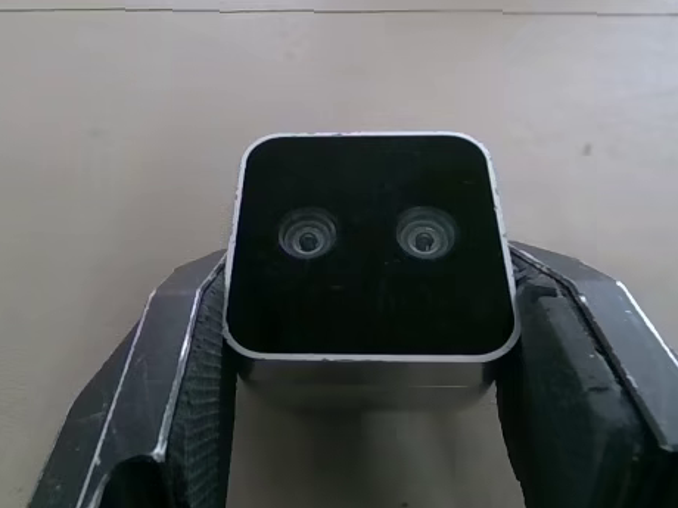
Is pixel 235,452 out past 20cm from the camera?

no

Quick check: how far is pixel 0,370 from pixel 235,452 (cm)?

4.8cm

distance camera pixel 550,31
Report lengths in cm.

16.5cm

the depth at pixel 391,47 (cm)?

15.9cm

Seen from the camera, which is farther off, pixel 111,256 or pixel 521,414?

pixel 111,256

